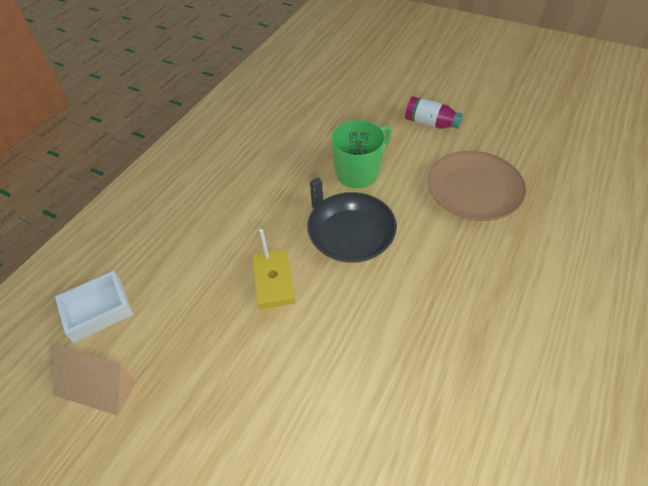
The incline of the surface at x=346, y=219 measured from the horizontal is 0°.
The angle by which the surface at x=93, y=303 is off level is 0°.
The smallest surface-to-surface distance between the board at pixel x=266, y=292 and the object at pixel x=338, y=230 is 41 millimetres.
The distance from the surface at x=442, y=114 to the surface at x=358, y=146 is 180 millimetres.
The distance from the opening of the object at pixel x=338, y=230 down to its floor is 24 millimetres.
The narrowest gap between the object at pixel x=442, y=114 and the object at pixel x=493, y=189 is 66 millimetres.
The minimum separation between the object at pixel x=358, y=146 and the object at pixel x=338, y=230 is 30 millimetres.
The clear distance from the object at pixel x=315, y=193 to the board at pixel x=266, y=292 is 104 millimetres.
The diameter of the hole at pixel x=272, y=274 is 15 millimetres.
